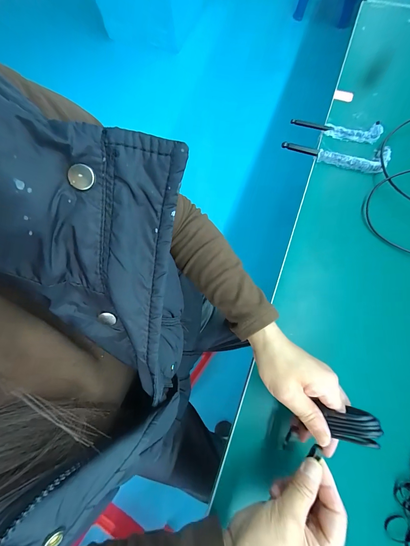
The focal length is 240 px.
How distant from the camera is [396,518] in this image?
0.900 ft

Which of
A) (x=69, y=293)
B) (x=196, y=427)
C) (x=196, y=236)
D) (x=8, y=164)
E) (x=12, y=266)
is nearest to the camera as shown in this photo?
(x=8, y=164)

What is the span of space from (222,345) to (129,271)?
19.64 inches

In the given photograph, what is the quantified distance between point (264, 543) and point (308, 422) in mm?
101

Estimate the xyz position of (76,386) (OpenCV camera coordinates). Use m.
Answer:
(-0.093, 0.082, 0.173)

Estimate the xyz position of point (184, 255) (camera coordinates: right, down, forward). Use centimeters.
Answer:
(-2.7, -2.3, 31.8)

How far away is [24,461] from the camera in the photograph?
148 mm

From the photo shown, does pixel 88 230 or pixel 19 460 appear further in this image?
pixel 19 460

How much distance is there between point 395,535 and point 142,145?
0.460 m

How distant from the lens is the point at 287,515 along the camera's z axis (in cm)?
20.5

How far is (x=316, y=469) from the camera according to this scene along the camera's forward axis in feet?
0.747

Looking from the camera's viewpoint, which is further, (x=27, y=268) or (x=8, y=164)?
(x=27, y=268)

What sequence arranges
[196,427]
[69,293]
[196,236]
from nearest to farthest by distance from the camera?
[69,293]
[196,236]
[196,427]

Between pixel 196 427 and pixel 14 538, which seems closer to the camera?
pixel 14 538

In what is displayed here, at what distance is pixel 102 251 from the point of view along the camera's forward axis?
11.5 cm

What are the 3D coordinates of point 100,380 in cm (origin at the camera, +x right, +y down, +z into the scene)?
(-8.2, 8.5, 18.8)

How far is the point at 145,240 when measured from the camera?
0.117 metres

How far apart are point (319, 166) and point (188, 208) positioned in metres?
0.272

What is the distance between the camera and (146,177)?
107mm

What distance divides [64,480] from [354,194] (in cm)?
50.9

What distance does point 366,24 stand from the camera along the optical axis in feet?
1.927

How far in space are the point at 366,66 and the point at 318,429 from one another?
2.925ft

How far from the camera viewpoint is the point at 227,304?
0.951ft
